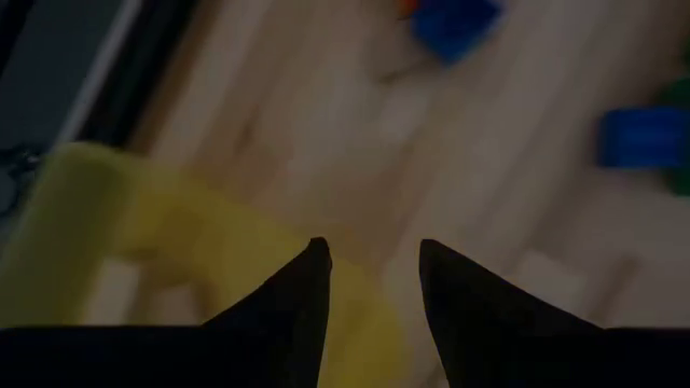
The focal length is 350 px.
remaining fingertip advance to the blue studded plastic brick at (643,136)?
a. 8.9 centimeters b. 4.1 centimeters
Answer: a
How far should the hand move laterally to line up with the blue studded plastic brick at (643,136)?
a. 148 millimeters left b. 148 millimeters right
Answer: b
